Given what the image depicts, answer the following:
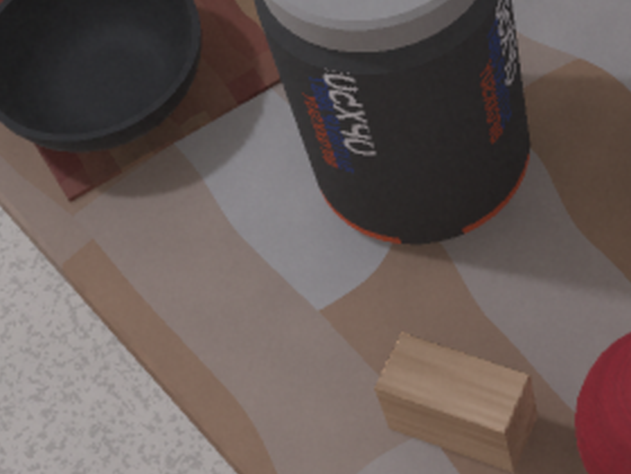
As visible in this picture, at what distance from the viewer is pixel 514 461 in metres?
0.534

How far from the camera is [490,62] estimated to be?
51.7cm

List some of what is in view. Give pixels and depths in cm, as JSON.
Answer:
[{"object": "block", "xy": [458, 400], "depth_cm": 51.8}, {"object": "bowl", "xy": [89, 53], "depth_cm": 66.1}]

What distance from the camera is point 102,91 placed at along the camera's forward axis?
649 millimetres

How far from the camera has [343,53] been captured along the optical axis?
1.632 ft
